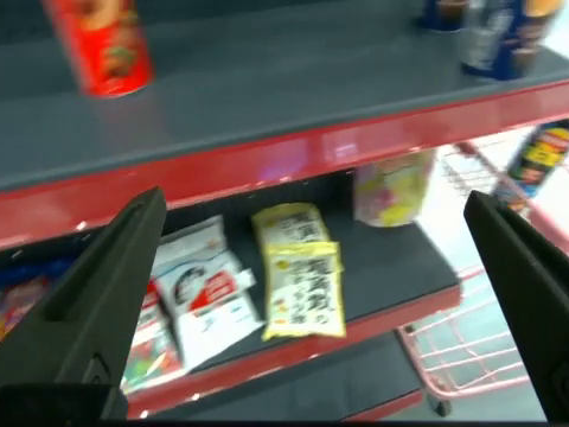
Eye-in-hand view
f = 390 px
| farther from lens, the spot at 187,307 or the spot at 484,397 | the spot at 484,397 |
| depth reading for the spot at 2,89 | 40.8 centimeters |
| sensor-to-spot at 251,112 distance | 35.3 centimeters |
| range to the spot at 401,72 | 39.9 centimeters |
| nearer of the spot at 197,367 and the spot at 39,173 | the spot at 39,173 |
